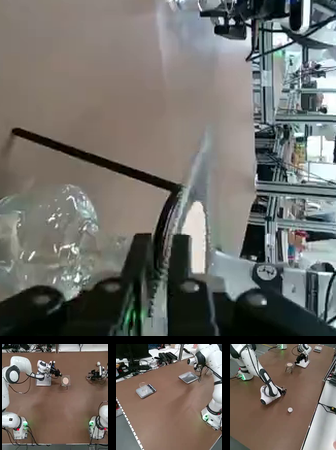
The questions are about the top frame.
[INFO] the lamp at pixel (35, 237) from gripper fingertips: 115mm
